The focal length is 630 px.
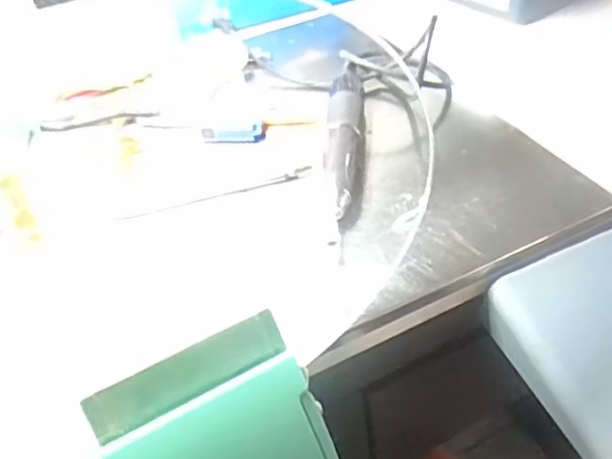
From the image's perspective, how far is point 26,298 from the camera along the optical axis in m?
0.367

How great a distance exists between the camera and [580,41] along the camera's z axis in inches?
21.89

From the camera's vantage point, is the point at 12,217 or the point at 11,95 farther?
the point at 11,95

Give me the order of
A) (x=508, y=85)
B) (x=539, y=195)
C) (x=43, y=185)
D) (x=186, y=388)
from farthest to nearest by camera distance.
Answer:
(x=508, y=85) > (x=43, y=185) > (x=539, y=195) > (x=186, y=388)

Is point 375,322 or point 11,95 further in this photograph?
point 11,95

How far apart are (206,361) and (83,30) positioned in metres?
0.454

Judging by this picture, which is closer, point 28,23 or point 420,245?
point 420,245

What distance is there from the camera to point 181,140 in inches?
18.68

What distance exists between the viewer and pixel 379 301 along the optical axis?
34.0 centimetres

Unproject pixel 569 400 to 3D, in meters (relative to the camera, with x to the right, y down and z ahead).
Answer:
(0.138, 0.089, 0.321)

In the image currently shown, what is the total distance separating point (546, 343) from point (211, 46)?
1.322ft

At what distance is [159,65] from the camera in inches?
22.46

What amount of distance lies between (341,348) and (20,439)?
0.531 feet

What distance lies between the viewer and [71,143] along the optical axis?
1.600ft

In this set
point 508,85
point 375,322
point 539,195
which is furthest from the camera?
point 508,85

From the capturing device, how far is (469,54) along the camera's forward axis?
2.039 feet

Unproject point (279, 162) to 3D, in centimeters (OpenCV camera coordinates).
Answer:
(-1.8, -4.6, 43.2)

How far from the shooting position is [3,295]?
1.209 feet

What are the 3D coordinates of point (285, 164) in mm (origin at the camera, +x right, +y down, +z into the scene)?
(-14, -44, 428)

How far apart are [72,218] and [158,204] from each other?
0.054 meters

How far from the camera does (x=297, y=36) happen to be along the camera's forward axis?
0.600m

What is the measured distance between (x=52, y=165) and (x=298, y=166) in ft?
0.595

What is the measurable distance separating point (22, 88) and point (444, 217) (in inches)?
15.36
